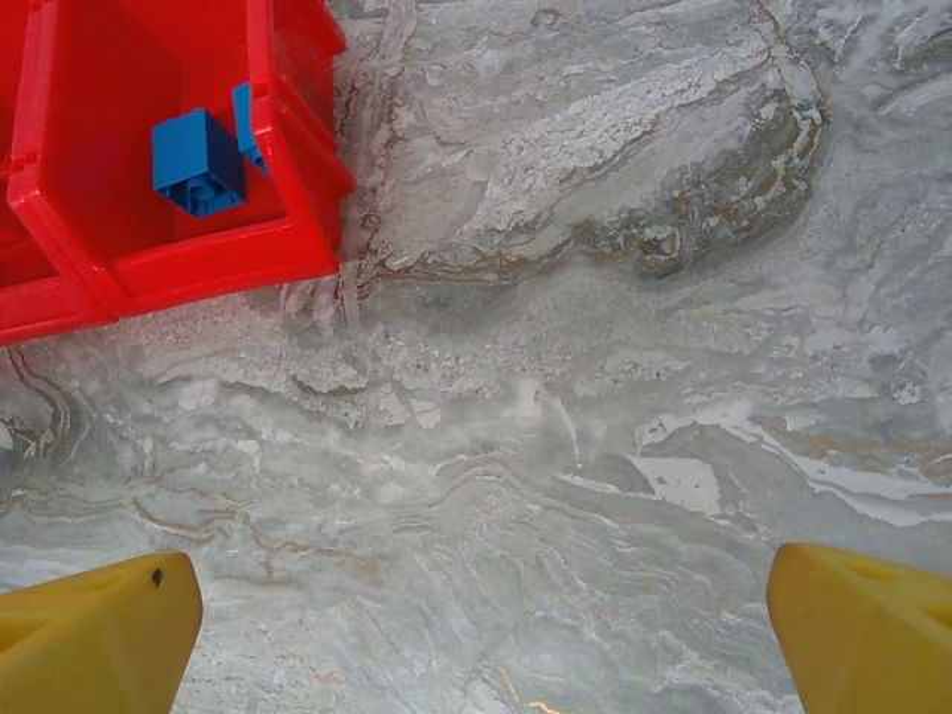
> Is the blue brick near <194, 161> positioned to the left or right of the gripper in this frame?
left
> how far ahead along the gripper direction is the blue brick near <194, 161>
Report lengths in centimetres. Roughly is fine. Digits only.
23
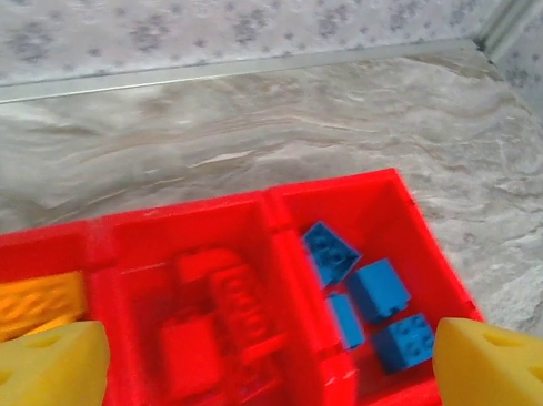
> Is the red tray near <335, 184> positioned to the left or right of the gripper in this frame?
right
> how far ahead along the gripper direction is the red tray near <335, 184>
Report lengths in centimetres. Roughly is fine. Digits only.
24
